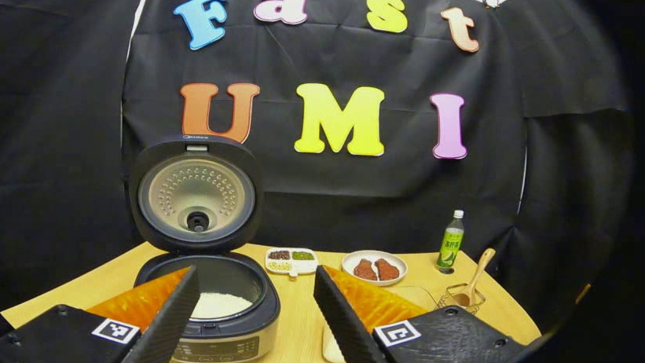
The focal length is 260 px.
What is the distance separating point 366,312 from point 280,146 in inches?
35.90

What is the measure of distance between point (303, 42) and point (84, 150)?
1.013 m

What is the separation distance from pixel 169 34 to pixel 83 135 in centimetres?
62.7

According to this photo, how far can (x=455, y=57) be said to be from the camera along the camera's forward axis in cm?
90.9

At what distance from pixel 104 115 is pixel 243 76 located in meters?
0.611

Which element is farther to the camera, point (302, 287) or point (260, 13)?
point (260, 13)

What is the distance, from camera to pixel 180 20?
2.492 feet

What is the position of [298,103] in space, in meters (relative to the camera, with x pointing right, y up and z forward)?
(-0.088, 0.350, 0.945)

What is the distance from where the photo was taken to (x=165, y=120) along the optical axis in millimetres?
838

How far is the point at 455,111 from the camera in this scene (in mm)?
953

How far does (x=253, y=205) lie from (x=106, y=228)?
820 millimetres

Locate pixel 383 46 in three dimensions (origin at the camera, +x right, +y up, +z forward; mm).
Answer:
(296, 635, 910)

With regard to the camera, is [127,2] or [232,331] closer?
[232,331]

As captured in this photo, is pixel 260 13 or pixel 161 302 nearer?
pixel 161 302

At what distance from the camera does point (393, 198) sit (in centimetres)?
102.3

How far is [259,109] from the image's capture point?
92.5cm

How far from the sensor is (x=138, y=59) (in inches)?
29.07

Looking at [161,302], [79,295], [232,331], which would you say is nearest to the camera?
[161,302]

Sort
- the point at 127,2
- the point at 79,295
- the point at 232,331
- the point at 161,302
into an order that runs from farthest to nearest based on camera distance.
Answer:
the point at 127,2
the point at 79,295
the point at 232,331
the point at 161,302

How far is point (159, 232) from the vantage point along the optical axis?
0.370 m

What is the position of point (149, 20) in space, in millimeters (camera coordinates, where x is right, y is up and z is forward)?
(-741, 843, 708)

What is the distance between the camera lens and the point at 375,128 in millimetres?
993

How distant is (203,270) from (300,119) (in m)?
0.747
